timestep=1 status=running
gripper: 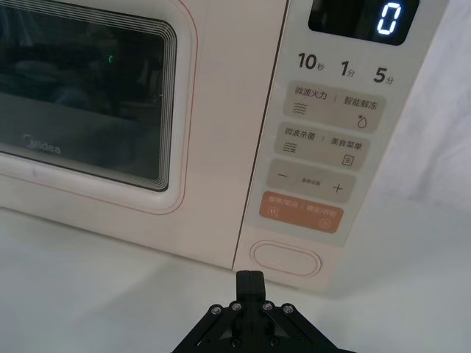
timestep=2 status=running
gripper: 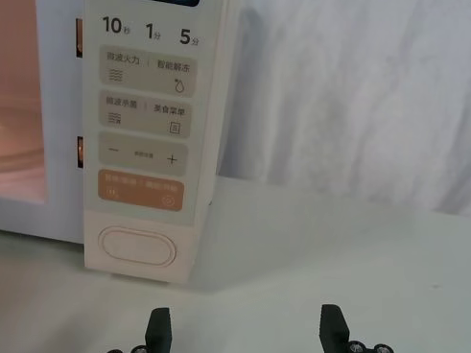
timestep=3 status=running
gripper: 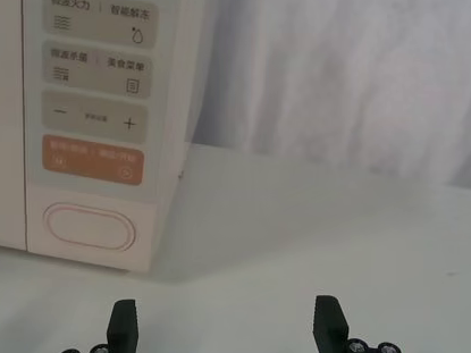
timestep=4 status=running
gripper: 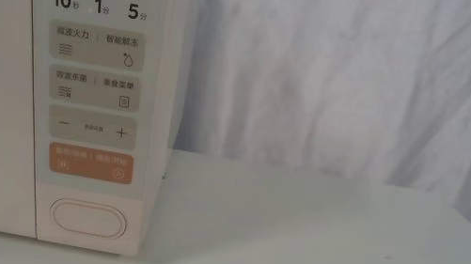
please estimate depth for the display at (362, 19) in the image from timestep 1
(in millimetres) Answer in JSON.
{"result_mm": 152}

